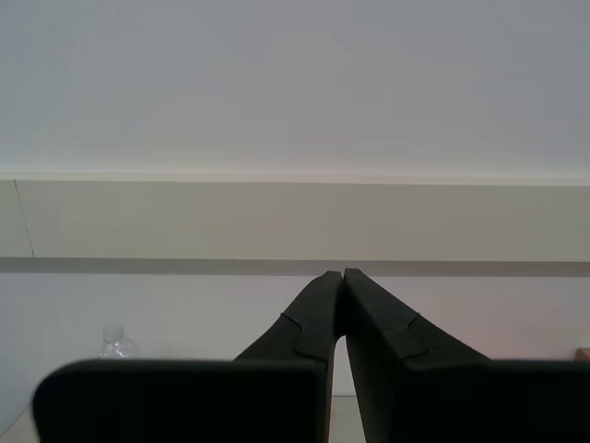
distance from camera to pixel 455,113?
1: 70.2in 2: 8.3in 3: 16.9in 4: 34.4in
3
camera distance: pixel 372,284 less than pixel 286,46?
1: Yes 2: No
1
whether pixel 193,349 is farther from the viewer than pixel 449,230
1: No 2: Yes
2
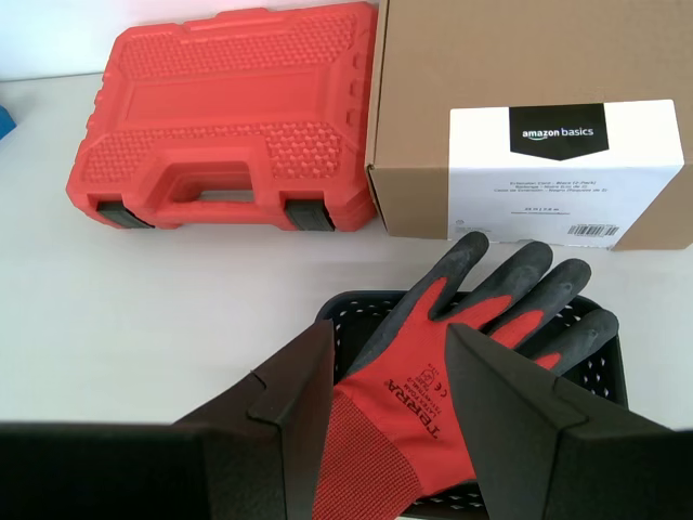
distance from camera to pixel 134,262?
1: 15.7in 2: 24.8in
1
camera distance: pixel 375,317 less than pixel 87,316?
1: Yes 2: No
1
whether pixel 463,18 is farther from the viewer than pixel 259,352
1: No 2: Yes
1
